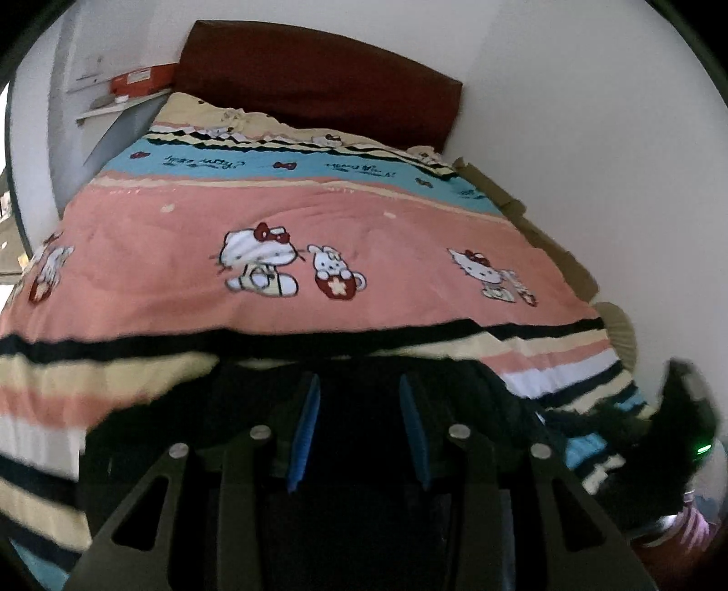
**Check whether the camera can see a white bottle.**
No

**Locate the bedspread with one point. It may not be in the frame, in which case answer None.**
(x=182, y=236)

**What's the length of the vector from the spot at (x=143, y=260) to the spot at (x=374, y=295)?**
Estimated: 39.7 cm.

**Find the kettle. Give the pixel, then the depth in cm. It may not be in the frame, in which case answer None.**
None

